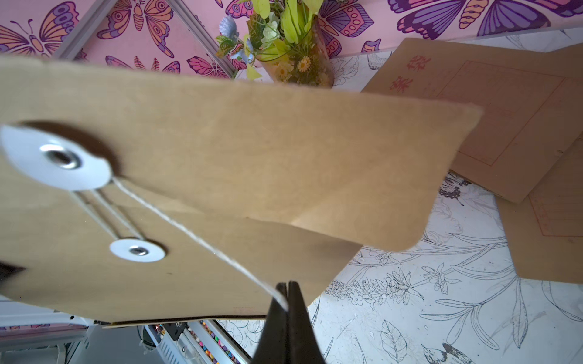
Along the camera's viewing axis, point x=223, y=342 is 429mm out.
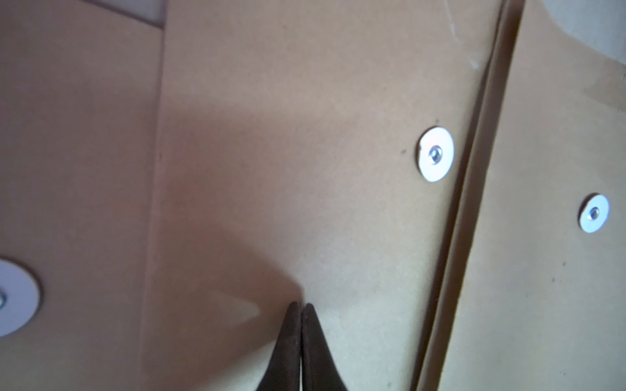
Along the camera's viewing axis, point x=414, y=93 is 102mm out.
